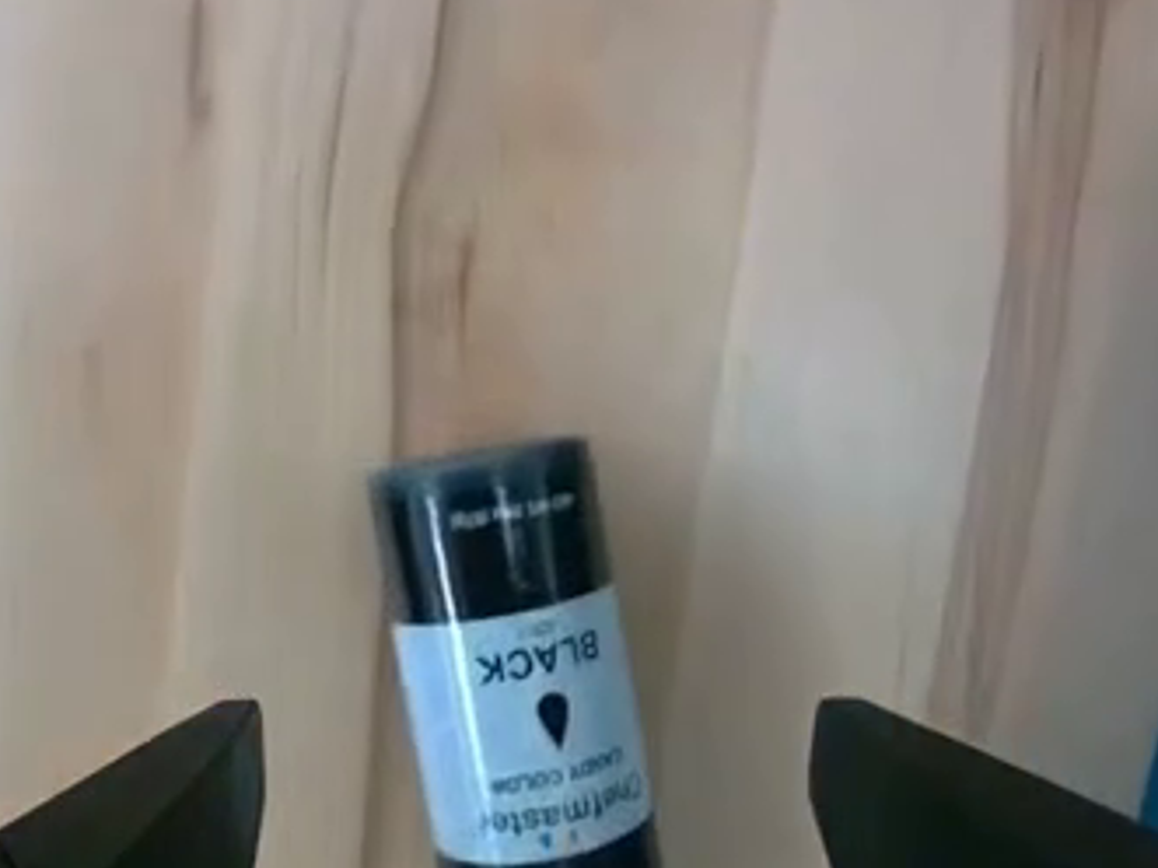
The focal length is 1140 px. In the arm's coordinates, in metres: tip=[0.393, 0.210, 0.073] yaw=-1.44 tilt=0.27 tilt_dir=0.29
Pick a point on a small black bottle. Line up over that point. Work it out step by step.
Small black bottle: pixel (530, 743)
Spot straight below the gripper: (528, 644)
Offset right in the image ~ 0.000 m
Offset up in the image ~ -0.014 m
Image right, in the arm's axes = (cos(yaw), sin(yaw)) = (cos(-1.44), sin(-1.44)) = (0.130, -0.991)
Image up, in the arm's axes = (-sin(yaw), cos(yaw)) = (0.991, 0.130)
Move = offset right * image right + offset up * image up = 0.000 * (0.130, -0.991) + (-0.014) * (0.991, 0.130) = (-0.014, -0.002) m
New position = tip + move = (0.393, 0.210) + (-0.014, -0.002) = (0.379, 0.208) m
Distance to move = sqrt((-0.014)**2 + (-0.002)**2) = 0.014 m
Lined up already (within 0.02 m)? 0.014 < 0.02, so yes
